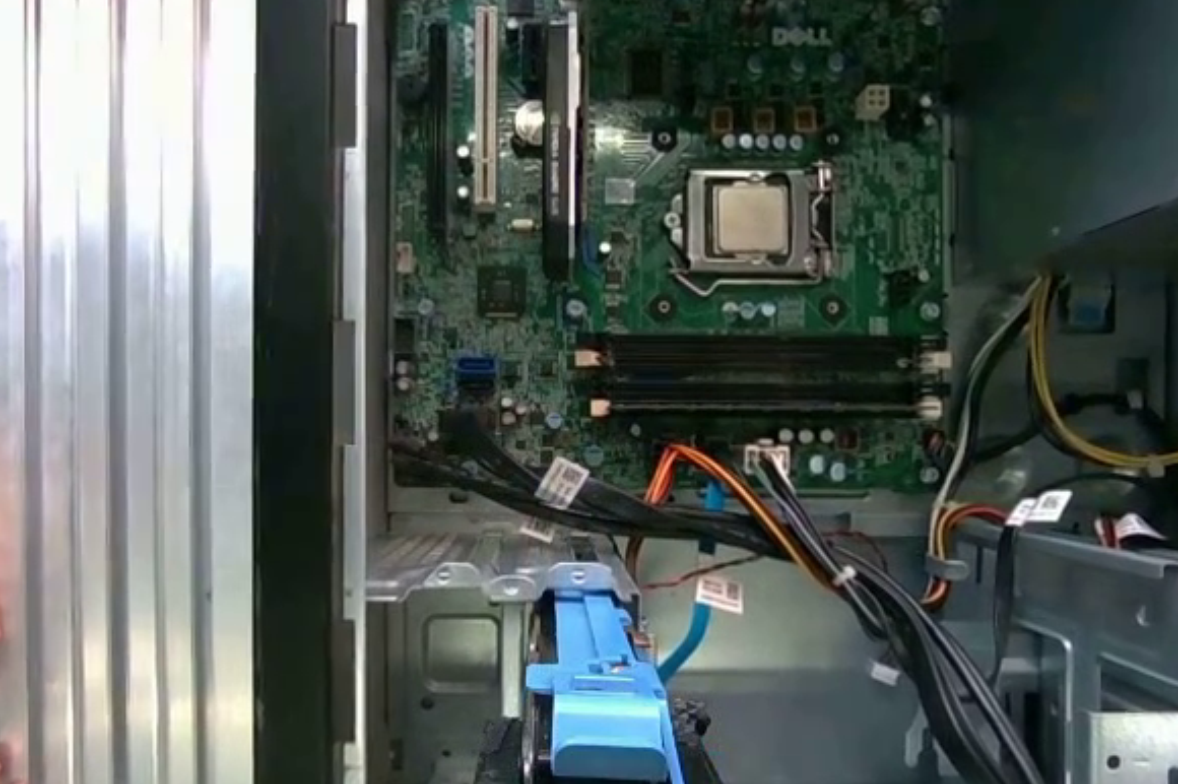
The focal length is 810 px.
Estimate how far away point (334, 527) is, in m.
0.200
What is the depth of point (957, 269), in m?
0.359
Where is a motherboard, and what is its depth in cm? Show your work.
Location: (671, 147)
Edges: (394, 215), (942, 219)
Span in pixels = √((942 - 394)² + (219 - 215)²) = 548 px
Actual span ≈ 24.3 cm
Distance from the camera = focal length × actual span / span in pixels = 810 × 24.3 / 548 = 35.9 cm
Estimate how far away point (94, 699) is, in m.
0.374
